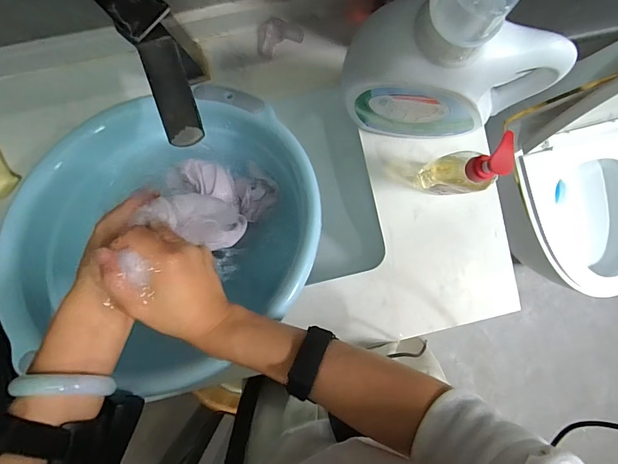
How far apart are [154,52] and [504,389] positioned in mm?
1624

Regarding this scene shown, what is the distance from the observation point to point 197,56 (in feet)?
1.674

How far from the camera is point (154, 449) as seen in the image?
3.031ft

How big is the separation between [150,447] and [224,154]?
760 mm

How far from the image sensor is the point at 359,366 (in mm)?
305

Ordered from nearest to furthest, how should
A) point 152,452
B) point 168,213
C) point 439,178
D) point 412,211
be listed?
point 168,213 < point 439,178 < point 412,211 < point 152,452

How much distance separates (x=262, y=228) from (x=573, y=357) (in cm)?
149.5

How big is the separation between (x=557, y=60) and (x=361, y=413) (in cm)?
34.0

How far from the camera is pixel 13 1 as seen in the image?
1.464 ft

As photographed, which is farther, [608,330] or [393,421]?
[608,330]

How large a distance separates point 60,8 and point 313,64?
30.2 cm

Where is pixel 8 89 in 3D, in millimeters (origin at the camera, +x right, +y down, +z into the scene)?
(-409, -196, 553)

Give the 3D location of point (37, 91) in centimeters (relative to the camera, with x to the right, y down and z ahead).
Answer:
(-37.2, -19.4, 55.3)

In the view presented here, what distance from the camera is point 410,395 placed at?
278 millimetres

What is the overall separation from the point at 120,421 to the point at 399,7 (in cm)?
43.5

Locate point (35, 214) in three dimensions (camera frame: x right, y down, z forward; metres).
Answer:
(-0.334, -0.022, 0.494)

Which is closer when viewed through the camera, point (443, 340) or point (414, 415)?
point (414, 415)

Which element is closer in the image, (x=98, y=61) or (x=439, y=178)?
(x=439, y=178)

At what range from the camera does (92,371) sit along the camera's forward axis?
31.7 cm

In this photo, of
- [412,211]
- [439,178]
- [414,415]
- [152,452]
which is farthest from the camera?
[152,452]

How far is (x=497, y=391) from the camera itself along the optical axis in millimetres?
1415

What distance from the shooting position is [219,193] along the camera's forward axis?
21.26 inches

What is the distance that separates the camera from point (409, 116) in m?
0.403
